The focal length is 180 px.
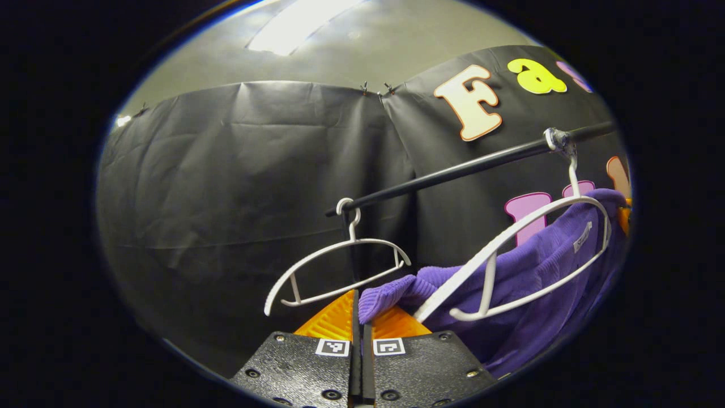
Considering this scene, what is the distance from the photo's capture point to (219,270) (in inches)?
11.62

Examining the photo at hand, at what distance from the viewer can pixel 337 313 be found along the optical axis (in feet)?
0.315

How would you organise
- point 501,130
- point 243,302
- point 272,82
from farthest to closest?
point 272,82
point 501,130
point 243,302

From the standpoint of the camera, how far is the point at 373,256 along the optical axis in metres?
0.497

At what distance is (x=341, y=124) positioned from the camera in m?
0.577

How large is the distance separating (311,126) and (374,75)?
0.685 meters

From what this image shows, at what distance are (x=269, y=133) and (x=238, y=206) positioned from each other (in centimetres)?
25.9

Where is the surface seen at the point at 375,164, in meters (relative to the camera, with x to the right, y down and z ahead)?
(0.043, -0.165, 0.587)

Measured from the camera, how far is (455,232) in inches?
20.77

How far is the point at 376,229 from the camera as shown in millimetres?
521

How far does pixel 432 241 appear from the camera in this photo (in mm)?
585

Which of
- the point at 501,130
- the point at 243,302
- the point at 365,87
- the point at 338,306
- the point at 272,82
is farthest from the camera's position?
the point at 365,87

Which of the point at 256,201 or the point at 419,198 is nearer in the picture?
the point at 256,201

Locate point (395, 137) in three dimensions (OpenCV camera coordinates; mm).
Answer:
(135, -328, 686)

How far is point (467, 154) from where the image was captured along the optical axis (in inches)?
19.35

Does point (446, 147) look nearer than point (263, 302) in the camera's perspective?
No

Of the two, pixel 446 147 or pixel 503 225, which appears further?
pixel 446 147

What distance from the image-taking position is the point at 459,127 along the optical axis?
50.1 centimetres

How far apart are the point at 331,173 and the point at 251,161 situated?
0.228m

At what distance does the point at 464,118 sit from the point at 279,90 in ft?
2.226

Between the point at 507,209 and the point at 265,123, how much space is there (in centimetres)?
77.7

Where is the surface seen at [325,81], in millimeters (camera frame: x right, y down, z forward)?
(-171, -663, 636)

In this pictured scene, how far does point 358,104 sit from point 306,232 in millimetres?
628
